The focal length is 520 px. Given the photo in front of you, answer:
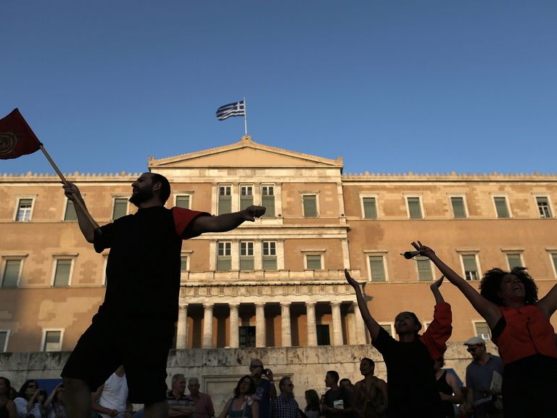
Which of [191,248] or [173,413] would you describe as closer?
[173,413]

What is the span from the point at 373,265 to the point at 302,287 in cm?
556

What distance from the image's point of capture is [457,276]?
4.48 meters

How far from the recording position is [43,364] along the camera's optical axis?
16.0 m

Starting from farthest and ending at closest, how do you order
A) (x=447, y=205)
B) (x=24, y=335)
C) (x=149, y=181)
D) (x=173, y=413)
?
(x=447, y=205) → (x=24, y=335) → (x=173, y=413) → (x=149, y=181)

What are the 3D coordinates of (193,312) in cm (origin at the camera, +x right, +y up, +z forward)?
(-473, -574, 2877)

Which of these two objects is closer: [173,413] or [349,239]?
[173,413]

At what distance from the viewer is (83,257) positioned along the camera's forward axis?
30869 mm

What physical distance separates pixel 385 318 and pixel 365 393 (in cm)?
2290

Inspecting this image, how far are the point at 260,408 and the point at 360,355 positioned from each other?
30.1 feet

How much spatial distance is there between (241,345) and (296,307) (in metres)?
3.78

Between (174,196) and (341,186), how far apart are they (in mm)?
10601

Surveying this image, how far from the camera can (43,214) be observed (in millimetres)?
32102

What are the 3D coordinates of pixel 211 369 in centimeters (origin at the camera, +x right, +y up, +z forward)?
(-203, -486, 1567)

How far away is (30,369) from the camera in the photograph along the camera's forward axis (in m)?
15.9

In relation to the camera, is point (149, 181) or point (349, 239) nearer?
point (149, 181)

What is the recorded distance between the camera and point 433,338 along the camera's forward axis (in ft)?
15.9

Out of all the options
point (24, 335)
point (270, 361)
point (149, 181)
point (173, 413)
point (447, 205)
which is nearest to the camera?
point (149, 181)

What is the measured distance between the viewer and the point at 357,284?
5390 mm

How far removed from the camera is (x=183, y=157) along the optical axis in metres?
33.2

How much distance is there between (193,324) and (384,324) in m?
10.8

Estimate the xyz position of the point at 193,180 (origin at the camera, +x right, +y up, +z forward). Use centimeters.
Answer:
(-539, 182, 3284)

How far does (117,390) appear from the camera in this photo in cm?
731
